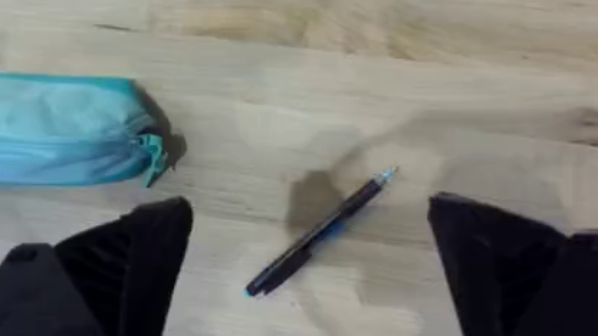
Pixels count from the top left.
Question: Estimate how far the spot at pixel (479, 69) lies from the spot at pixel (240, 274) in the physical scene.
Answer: A straight line from the spot at pixel (240, 274) to the spot at pixel (479, 69) would be 235mm long.

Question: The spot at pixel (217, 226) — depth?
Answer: Measured from the camera, the spot at pixel (217, 226) is 407mm away.

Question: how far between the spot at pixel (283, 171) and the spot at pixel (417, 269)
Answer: The spot at pixel (283, 171) and the spot at pixel (417, 269) sit about 123mm from each other.

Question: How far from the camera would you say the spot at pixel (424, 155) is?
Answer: The distance between the camera and the spot at pixel (424, 155) comes out to 385mm.

